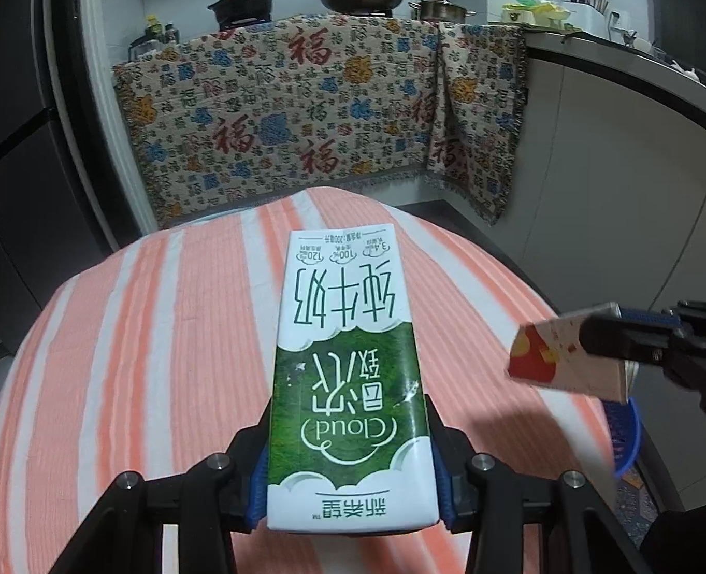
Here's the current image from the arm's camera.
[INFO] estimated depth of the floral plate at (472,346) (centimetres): Floral plate not found.
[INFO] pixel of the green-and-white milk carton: (349,392)
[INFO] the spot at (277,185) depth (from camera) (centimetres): 93.6
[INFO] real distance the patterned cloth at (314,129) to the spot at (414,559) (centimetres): 96.7
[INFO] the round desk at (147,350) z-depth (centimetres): 25.5
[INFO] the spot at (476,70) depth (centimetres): 71.7
